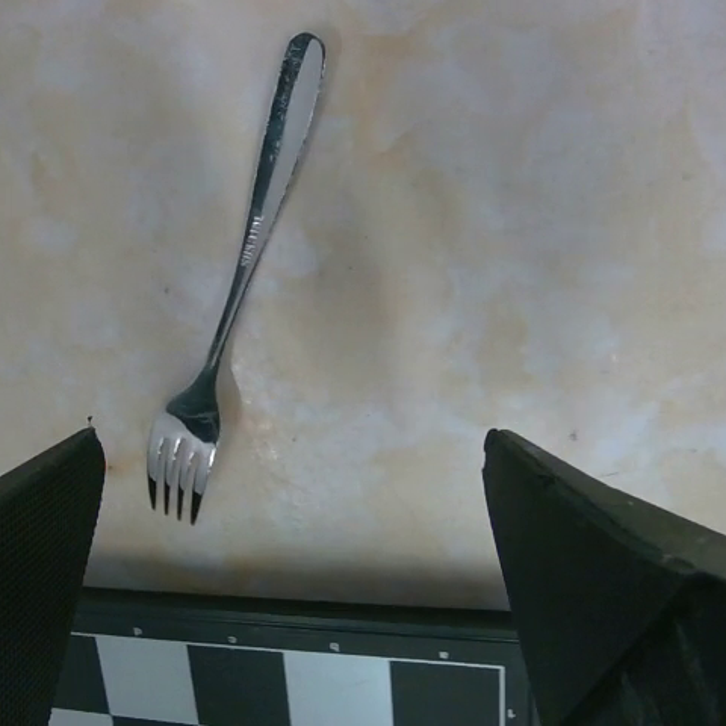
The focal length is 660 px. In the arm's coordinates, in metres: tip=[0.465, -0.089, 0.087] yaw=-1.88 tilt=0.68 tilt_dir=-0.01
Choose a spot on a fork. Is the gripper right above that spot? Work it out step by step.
Fork: at (182, 431)
Spot straight below the gripper: (340, 379)
Gap right in the picture ≈ -0.054 m
Gap up in the picture ≈ -0.021 m
Picture right, in the arm's axes = (cos(yaw), sin(yaw)) = (cos(-1.88), sin(-1.88)) = (-0.304, -0.953)
Picture up, in the arm's axes = (-sin(yaw), cos(yaw)) = (0.953, -0.304)
Move = gap right × picture right + gap up × picture up = -0.054 × (-0.304, -0.953) + (-0.021) × (0.953, -0.304) = (-0.004, 0.058) m
New position = tip + move = (0.465, -0.089) + (-0.004, 0.058) = (0.461, -0.031) m
Length of the move = √((-0.004)² + 0.058²) = 0.058 m
Lined up (within 0.02 m)? 0.058 ≥ 0.02, so no
